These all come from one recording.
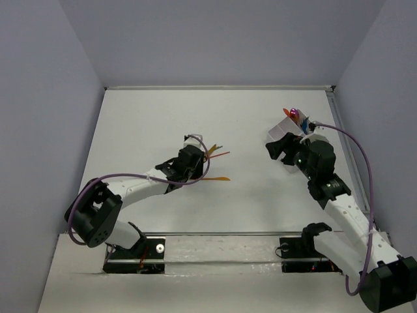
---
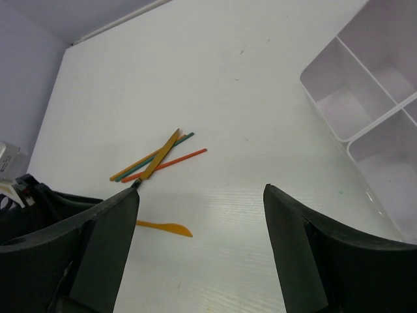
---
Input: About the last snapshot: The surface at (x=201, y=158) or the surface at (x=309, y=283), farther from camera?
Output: Depth comparison of the surface at (x=201, y=158) and the surface at (x=309, y=283): the farther is the surface at (x=201, y=158).
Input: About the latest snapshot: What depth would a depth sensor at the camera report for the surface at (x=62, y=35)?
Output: Along the camera's viewing axis, the surface at (x=62, y=35) is 80.1 cm out.
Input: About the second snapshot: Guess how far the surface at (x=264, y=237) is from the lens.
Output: The surface at (x=264, y=237) sits 31.4 cm from the camera.
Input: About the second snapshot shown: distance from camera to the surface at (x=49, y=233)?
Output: The camera sees the surface at (x=49, y=233) at a depth of 8.1 cm.
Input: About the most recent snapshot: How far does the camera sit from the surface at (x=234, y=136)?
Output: The z-distance from the camera to the surface at (x=234, y=136) is 37.8 cm.
